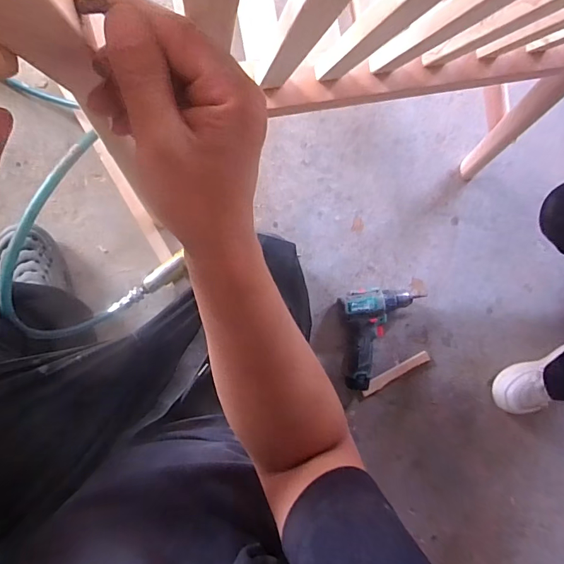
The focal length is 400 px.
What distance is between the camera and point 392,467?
872 millimetres

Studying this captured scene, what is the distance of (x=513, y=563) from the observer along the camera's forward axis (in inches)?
34.88

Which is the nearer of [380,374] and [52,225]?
[52,225]

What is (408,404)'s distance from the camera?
88.2 centimetres

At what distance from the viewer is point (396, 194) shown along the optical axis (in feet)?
2.829

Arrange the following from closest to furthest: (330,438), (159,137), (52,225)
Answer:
(159,137) → (330,438) → (52,225)

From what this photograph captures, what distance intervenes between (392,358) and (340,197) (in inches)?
14.62

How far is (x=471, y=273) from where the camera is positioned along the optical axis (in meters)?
0.893

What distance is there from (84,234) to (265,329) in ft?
2.108

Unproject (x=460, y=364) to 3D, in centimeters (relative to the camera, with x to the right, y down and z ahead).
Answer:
(40.6, 18.7, 90.0)

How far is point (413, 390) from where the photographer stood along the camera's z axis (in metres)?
0.883

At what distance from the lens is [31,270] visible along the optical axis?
27.55 inches

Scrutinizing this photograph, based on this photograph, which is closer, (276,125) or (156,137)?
(156,137)

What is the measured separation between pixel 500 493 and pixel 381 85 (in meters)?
0.905

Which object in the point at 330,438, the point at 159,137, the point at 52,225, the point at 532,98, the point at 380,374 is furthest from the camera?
the point at 380,374

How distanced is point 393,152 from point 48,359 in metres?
0.752

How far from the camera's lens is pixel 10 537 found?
38.2 cm

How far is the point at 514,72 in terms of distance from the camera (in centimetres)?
49.5

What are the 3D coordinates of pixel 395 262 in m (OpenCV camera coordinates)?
(0.250, -0.044, 0.873)

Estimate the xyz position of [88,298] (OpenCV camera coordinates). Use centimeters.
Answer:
(-37.9, 3.2, 77.4)

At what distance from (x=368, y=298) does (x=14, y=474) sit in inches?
24.99

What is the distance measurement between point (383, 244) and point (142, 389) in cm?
58.9

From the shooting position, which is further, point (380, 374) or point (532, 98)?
point (380, 374)
